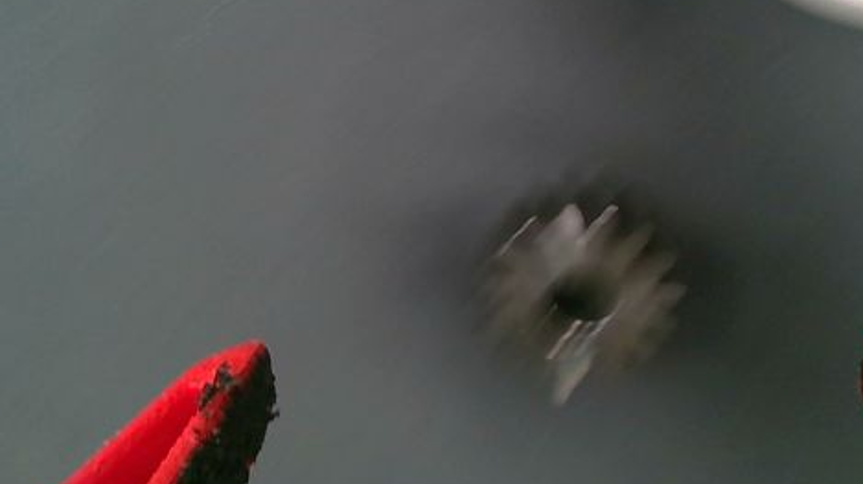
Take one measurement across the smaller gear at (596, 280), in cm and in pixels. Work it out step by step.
Real size ~ 4.2 cm
Edge pixels: (522, 345), (650, 234)
Size in the image = sqrt((650 - 522)**2 + (345 - 234)**2) = 169 px
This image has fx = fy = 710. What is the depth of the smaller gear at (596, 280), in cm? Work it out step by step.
Distance = focal length * real size / size in the image = 710 * 4.2 / 169 = 17.6 cm
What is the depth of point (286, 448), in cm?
19.2
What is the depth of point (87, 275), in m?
0.18
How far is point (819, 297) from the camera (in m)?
0.16
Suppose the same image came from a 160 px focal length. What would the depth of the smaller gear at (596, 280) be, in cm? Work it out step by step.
Distance = focal length * real size / size in the image = 160 * 4.2 / 169 = 4.0 cm
